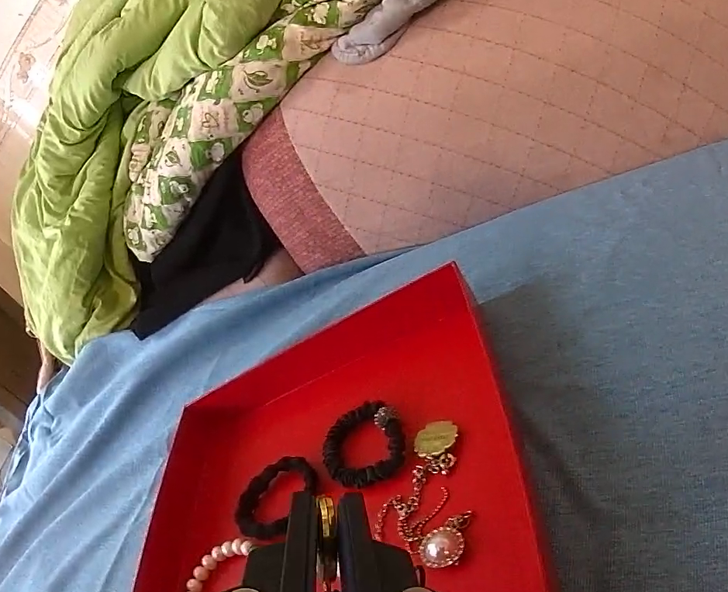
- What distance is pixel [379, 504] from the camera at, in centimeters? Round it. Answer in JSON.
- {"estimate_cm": 22}
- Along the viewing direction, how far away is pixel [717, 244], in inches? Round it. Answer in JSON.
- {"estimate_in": 9}
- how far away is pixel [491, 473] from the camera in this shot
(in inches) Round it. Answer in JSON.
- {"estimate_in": 8}
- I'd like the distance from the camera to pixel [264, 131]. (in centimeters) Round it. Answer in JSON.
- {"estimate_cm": 45}
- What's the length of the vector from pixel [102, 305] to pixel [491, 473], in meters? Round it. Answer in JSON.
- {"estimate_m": 0.56}
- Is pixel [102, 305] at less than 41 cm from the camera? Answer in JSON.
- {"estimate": false}
